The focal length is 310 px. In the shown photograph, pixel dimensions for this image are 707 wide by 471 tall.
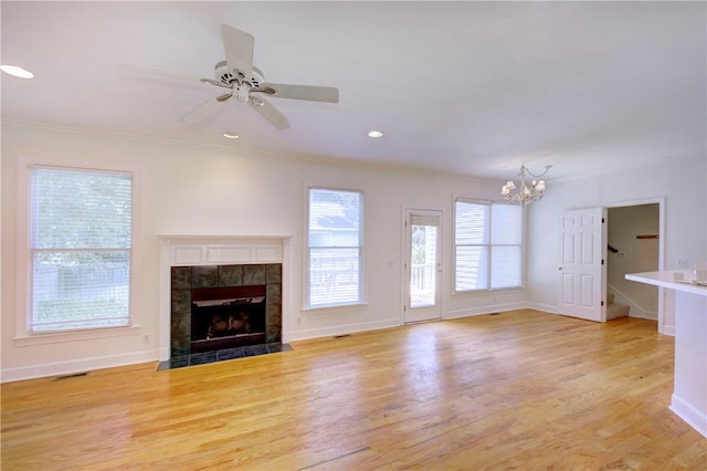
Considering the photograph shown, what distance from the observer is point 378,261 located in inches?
203

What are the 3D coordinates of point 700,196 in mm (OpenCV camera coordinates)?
(4971, -561, 4441)

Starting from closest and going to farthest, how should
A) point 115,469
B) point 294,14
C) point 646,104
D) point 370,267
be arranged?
point 294,14 < point 115,469 < point 646,104 < point 370,267

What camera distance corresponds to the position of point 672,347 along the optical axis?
4156mm

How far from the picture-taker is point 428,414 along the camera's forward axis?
8.59 feet

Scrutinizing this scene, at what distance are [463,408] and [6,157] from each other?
514cm

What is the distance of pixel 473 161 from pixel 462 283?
2401 mm

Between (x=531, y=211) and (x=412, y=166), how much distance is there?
11.0 feet

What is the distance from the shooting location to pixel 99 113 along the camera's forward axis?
304 centimetres

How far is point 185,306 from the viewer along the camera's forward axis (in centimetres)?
390

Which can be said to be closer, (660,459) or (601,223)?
(660,459)

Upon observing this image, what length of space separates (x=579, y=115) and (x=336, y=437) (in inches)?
141

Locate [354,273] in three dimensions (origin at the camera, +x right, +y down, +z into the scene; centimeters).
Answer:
(1, 62, 503)

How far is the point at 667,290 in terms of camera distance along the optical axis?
4.76 m

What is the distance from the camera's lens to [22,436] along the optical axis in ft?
7.61

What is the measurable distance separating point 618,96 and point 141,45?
11.8 ft

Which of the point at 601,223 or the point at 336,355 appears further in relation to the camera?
the point at 601,223

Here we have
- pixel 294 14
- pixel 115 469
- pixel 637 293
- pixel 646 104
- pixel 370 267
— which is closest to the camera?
pixel 294 14

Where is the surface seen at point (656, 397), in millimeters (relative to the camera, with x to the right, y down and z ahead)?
(2803, 1496, 2869)

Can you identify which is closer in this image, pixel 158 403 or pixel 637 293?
pixel 158 403

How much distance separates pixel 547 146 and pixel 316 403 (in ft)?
13.3

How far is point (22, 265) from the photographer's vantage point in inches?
128

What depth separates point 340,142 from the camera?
3893 millimetres
